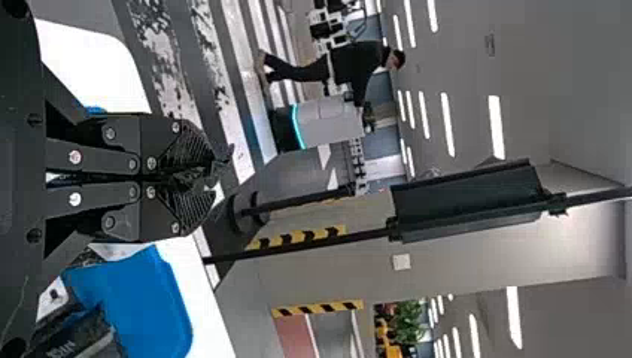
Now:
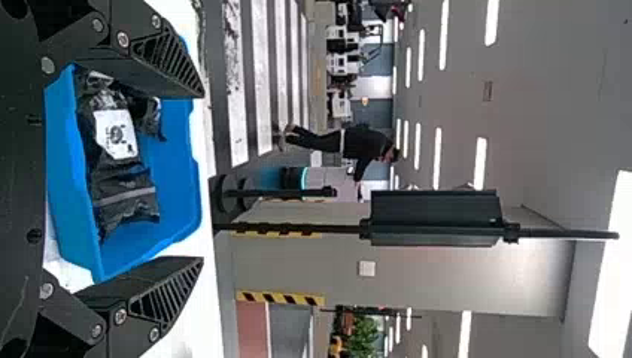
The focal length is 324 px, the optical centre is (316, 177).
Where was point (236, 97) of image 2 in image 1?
[228, 112]
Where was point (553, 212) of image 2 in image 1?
[591, 163]
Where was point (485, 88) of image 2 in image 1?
[486, 43]
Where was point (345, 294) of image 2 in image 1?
[383, 293]
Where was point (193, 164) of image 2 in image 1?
[162, 267]
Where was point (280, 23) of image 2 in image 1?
[258, 21]
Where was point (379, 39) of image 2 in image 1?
[362, 13]
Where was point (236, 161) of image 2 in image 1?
[242, 178]
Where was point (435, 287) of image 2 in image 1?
[477, 267]
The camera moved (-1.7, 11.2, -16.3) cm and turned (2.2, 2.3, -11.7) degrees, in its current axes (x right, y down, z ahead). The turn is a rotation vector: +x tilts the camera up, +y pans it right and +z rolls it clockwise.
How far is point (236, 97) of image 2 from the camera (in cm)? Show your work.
In image 1: (228, 112)
Lens distortion: small
Corrected for the turn = (228, 112) rotated by (-2.2, -2.3, 11.7) degrees = (229, 106)
Parallax in y = 106 − 97 = 9 px, too small to triangulate
Depth ≈ 287.1 cm
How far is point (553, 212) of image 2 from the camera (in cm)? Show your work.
In image 1: (591, 163)
Lens distortion: small
Corrected for the turn = (591, 163) rotated by (-2.2, -2.3, 11.7) degrees = (566, 229)
Parallax in y = 229 − 212 = 17 px
Pixels from centre = 229 − 177 = 52 px
Depth = (focal length × move down − pixels from centre × move ahead) ÷ parallax = (324 × 11.2 − 52 × (-16.3)) ÷ 17 = (3628.8 − (-847.6)) ÷ 17 = 4476.4 ÷ 17 = 263.3 cm
